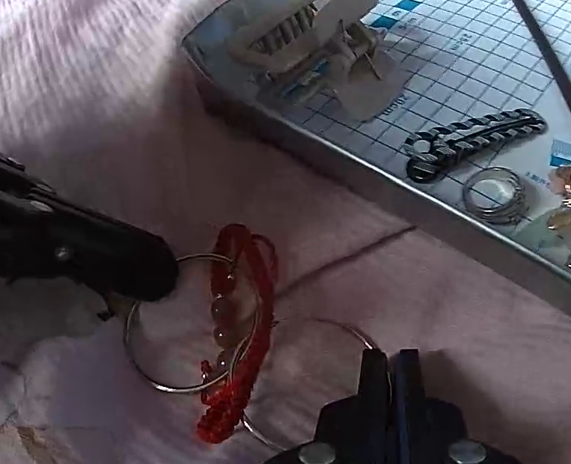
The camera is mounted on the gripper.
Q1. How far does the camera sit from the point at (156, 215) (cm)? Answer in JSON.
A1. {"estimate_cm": 15.7}

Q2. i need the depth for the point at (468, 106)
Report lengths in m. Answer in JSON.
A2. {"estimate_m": 0.156}

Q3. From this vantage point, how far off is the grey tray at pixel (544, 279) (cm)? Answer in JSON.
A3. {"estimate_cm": 9.6}

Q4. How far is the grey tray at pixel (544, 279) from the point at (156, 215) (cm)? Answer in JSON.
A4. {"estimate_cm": 12.4}

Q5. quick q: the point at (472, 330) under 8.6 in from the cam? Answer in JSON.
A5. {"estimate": true}

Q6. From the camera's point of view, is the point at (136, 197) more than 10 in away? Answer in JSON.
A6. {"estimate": false}

